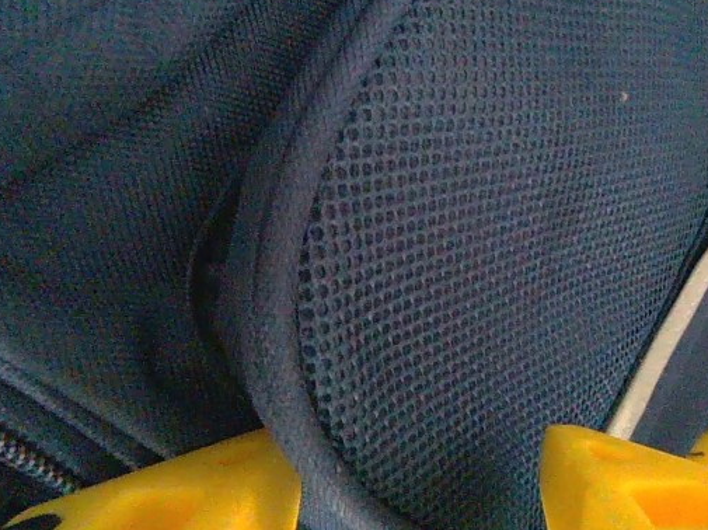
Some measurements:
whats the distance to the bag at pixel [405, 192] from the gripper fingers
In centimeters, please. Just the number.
4.6
